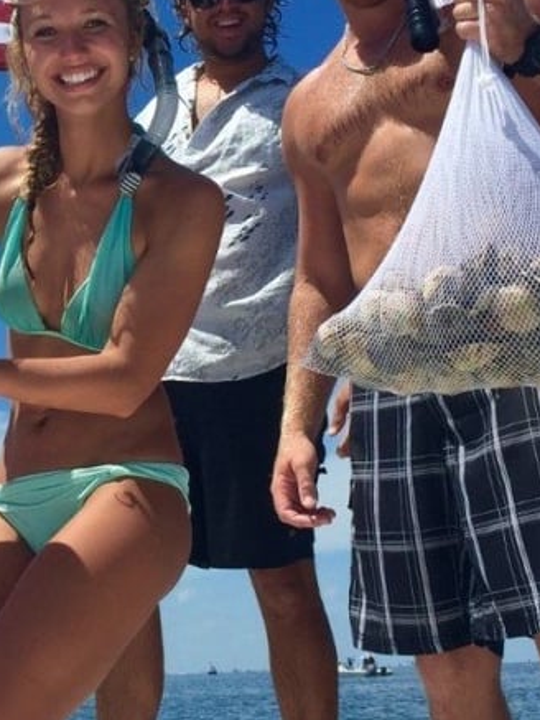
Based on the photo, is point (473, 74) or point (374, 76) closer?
point (473, 74)

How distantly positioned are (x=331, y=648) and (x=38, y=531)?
1.53 metres

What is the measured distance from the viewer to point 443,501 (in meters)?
3.73

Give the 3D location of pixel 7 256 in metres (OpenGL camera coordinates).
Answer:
(-0.71, 0.28, -3.77)

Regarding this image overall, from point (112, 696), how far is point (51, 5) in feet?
7.44

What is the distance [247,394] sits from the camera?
15.6ft

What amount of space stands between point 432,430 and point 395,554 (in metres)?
0.34

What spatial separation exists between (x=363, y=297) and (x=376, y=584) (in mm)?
989

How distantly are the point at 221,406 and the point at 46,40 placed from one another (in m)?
1.48

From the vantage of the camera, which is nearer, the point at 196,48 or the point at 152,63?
the point at 152,63

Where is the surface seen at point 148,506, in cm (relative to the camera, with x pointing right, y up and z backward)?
(-30, -36, -352)

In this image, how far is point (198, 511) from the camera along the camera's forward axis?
4.78 m

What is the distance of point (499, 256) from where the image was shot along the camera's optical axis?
114 inches

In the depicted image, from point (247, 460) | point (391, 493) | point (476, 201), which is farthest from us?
point (247, 460)

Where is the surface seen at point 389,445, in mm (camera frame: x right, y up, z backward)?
(321, -230, -3807)

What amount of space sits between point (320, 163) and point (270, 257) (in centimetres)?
80

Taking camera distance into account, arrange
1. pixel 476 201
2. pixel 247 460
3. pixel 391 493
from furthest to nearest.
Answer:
pixel 247 460 > pixel 391 493 > pixel 476 201

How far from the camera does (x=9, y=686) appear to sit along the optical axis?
3.21 m

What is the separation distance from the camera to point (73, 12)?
12.3 feet

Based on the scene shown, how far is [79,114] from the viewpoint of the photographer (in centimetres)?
384

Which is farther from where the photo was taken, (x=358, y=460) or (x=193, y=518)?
(x=193, y=518)

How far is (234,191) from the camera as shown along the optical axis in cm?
483

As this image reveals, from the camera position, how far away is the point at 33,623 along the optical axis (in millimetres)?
3266
